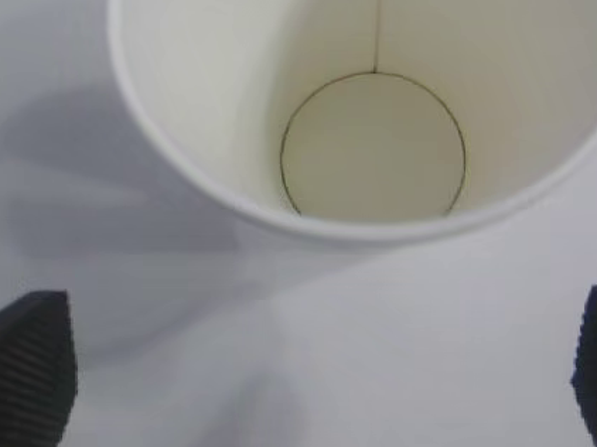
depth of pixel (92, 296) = 27 cm
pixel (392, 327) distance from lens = 25 cm
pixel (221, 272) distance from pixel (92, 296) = 5 cm
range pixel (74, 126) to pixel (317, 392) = 14 cm
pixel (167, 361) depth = 26 cm
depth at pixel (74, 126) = 28 cm
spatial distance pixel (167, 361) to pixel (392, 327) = 8 cm
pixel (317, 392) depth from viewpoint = 25 cm
